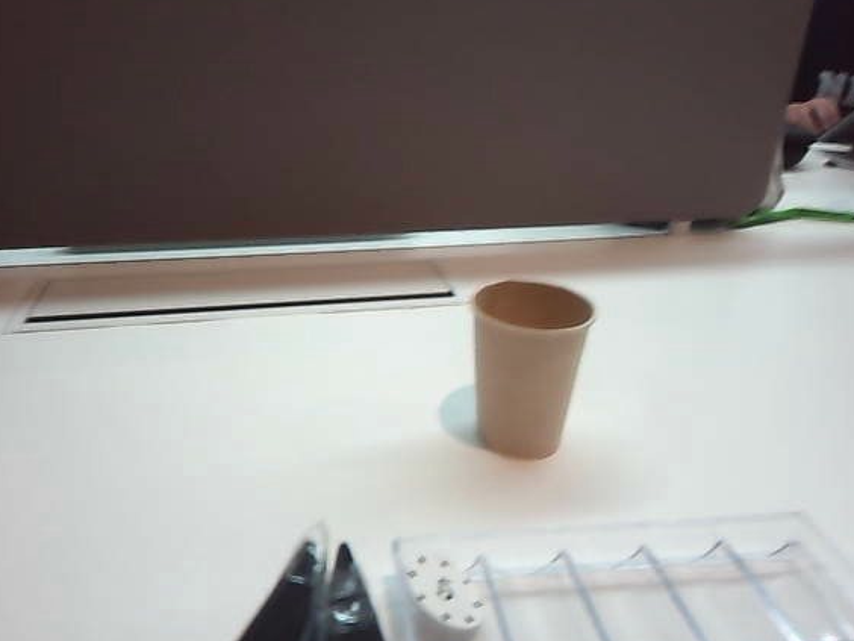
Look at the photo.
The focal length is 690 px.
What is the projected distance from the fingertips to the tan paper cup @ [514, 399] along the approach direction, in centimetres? 25.3 centimetres
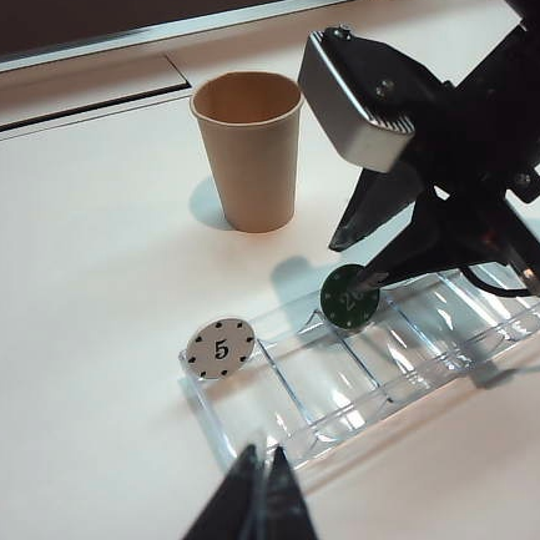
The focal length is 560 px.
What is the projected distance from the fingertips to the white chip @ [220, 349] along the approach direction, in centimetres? 16.8 centimetres
